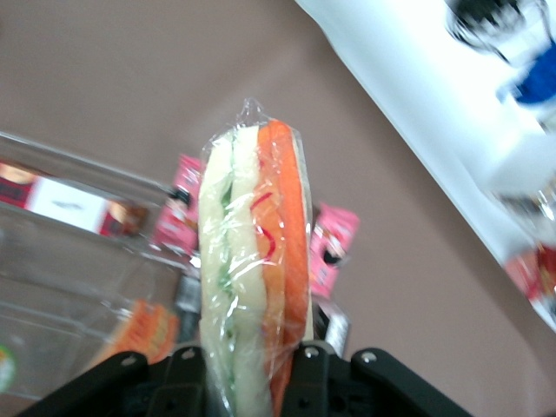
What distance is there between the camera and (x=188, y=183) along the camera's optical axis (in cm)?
43.0

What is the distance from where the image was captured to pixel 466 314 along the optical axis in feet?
1.835

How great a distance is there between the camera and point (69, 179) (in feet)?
1.544

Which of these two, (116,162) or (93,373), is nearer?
(93,373)

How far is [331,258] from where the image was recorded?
45.5 cm

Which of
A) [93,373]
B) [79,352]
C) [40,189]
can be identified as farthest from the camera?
[79,352]

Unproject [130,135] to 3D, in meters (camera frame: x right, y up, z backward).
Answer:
(-0.220, 0.106, -0.485)

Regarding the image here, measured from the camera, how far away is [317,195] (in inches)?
20.63

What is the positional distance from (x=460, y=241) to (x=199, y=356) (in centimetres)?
56.2

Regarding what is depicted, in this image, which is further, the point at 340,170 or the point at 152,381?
the point at 340,170

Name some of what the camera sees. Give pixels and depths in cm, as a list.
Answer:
- sandwich (256, 261): 11.2 cm

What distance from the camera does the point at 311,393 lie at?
0.082 metres

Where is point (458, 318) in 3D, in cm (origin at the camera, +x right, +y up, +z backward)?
(29.6, -18.4, -55.7)

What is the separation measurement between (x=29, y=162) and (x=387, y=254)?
1.788 ft

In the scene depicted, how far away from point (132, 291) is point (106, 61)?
0.336 metres

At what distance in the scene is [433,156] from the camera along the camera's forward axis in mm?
535

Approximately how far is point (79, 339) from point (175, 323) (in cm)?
23.4

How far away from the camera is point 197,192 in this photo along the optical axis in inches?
16.96
